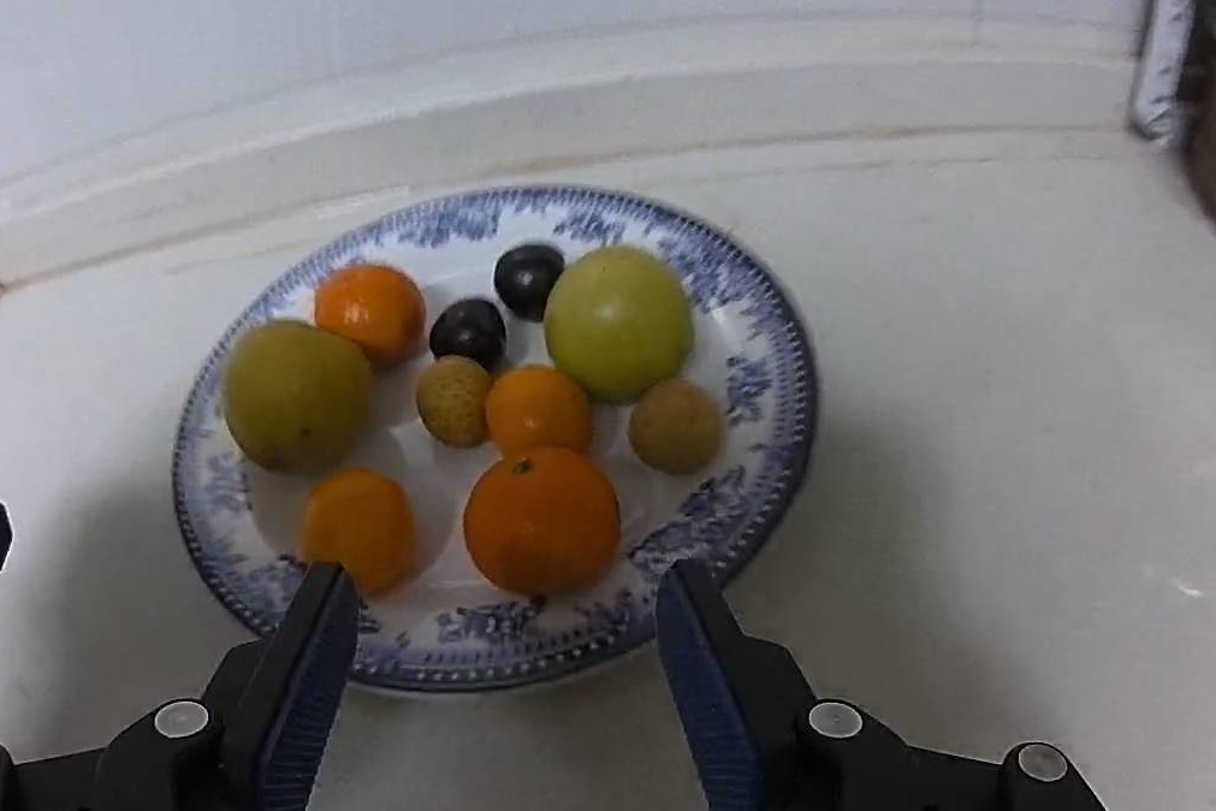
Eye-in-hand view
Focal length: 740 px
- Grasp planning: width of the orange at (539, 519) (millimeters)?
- approximately 39 mm
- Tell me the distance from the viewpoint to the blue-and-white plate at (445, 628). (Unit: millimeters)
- approximately 183 mm
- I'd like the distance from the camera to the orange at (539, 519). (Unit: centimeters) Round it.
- approximately 18 cm
